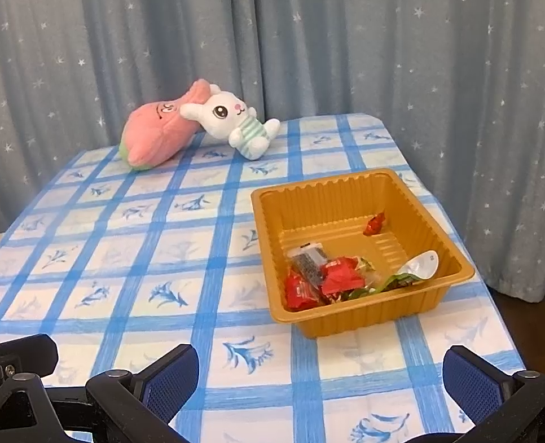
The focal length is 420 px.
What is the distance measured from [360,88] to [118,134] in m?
0.66

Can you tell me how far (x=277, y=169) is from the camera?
0.79 meters

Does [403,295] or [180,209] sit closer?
[403,295]

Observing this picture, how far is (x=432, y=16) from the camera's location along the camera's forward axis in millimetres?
890

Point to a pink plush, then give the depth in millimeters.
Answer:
[162,133], 819 millimeters

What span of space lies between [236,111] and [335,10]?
1.324 ft

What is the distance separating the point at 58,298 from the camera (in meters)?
0.55

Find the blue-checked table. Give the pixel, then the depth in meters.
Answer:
(142, 266), 0.593 meters

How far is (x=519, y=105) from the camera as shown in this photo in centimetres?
103.7

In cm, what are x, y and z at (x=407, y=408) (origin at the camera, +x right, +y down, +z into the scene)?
(12.1, 17.0, 34.5)

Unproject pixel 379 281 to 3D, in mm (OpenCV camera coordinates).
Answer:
(129, 72, 494)

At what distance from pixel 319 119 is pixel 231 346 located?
68.5cm

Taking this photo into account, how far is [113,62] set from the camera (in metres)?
0.98

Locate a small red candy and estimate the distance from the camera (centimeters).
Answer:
[374, 223], 57.3 centimeters

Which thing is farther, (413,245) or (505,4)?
(505,4)

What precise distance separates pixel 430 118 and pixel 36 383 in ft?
3.64

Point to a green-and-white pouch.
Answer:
(413, 270)

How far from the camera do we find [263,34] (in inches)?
37.65

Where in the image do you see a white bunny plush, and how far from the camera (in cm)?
(232, 122), 79.3 cm

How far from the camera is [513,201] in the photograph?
1202 millimetres

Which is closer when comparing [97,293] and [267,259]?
[267,259]

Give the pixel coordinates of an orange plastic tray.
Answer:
(447, 249)

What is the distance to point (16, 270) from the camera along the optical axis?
2.066 feet
